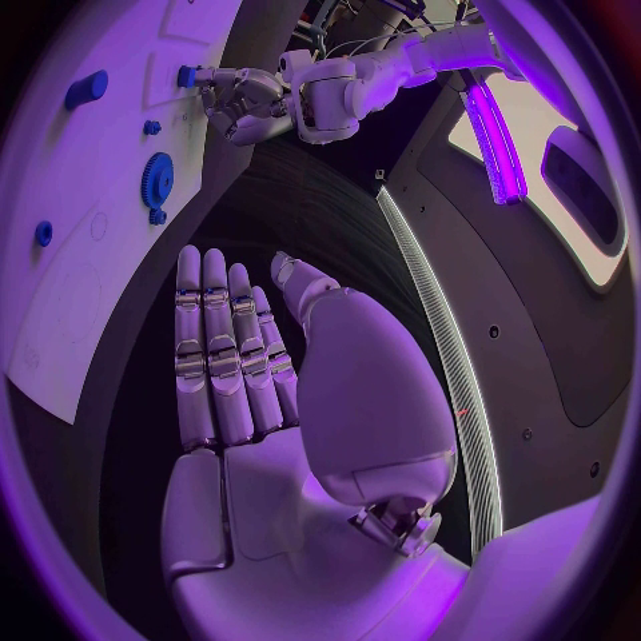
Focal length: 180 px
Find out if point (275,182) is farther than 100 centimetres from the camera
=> Yes
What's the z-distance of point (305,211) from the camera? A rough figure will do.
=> 128 centimetres
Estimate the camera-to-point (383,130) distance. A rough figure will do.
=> 206 centimetres
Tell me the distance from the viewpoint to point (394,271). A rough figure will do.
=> 170 centimetres
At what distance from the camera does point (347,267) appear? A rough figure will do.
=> 125 centimetres
